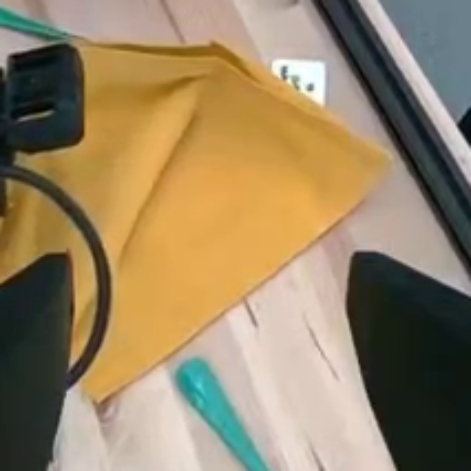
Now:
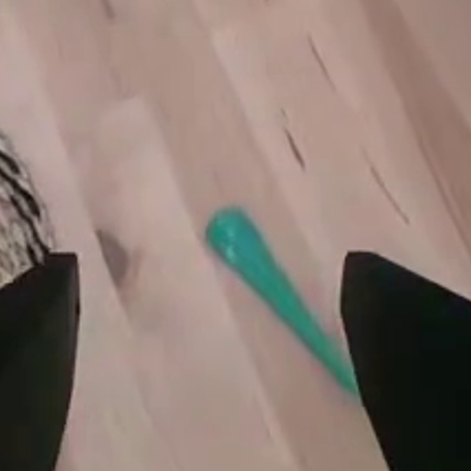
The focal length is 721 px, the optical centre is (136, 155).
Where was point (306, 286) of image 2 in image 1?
[254, 426]
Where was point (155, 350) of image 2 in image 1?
out of view
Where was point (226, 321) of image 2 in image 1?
[189, 454]
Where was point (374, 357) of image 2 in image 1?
on the gripper
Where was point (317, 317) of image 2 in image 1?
[261, 452]
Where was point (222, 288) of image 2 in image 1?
[186, 426]
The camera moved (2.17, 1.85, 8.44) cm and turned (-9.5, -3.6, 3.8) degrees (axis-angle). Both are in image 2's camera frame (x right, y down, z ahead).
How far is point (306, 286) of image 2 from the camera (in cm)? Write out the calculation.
Match in image 1: (254, 426)
Lens distortion: small
Corrected for the turn = (254, 426) rotated by (9.5, 3.6, -3.8) degrees = (308, 290)
Parallax in y = 290 - 286 = 4 px, too small to triangulate
Depth by eye ~ 31.4 cm
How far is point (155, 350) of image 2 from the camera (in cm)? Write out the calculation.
Match in image 1: out of view, so can't triangulate
Depth by eye ~ 31.5 cm
